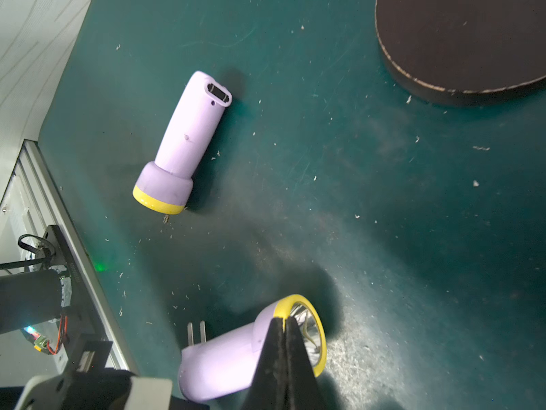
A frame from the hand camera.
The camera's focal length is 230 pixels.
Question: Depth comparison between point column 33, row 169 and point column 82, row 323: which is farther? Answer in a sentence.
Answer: It would be point column 33, row 169.

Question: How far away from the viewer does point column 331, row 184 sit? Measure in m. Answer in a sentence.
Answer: I'd say 0.173 m.

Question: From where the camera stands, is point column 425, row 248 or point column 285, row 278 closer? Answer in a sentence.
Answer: Point column 425, row 248 is nearer the lens.

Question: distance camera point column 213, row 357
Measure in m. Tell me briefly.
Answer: Maybe 0.177 m.

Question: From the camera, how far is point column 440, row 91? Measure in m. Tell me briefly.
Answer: Close to 0.130 m.

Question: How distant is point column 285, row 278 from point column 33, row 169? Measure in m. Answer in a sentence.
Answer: I'd say 0.512 m.

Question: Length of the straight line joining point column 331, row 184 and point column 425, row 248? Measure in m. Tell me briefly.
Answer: Approximately 0.072 m.

